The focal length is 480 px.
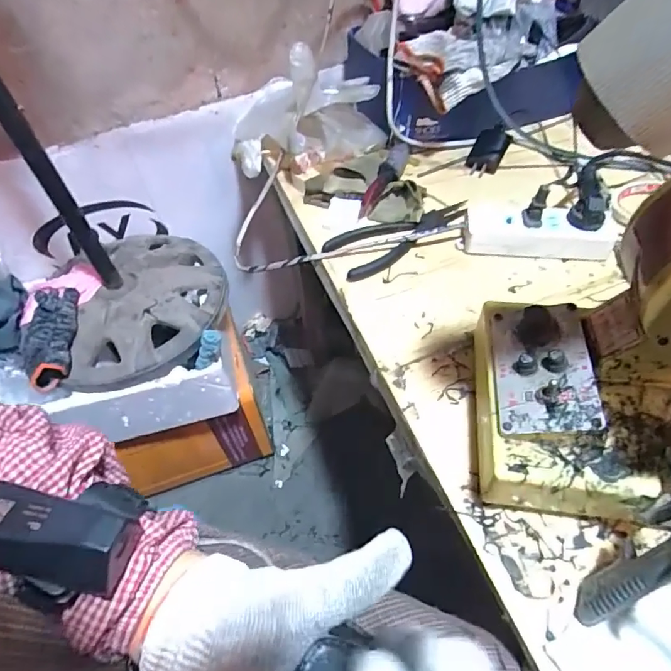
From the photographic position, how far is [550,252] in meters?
0.527

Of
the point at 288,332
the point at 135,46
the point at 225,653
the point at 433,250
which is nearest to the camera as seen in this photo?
the point at 225,653

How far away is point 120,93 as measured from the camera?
0.664m

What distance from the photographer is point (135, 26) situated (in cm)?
62.0

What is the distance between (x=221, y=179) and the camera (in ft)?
2.723

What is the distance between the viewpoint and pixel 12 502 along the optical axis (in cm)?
22.2

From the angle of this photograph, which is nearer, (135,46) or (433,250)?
(433,250)

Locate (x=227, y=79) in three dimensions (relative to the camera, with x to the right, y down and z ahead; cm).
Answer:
(-15.8, -37.5, 71.1)

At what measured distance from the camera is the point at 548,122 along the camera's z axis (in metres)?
0.702

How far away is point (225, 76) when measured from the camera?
70.7cm

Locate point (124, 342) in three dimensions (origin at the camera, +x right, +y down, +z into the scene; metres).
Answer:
(-0.282, 0.010, 0.646)

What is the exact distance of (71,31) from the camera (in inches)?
23.03

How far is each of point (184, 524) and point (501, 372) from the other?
24.6 cm

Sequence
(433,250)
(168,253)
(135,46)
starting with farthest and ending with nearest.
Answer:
(168,253), (135,46), (433,250)

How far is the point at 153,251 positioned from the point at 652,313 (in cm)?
66.6

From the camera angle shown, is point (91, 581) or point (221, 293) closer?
point (91, 581)

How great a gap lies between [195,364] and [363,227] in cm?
29.0

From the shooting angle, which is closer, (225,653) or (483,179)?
(225,653)

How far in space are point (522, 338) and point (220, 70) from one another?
1.924 ft

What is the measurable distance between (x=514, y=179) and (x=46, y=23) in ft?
1.985

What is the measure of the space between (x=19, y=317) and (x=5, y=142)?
9.34 inches

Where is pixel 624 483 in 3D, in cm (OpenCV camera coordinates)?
(18.9, 9.7, 31.7)

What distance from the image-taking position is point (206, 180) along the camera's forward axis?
821mm
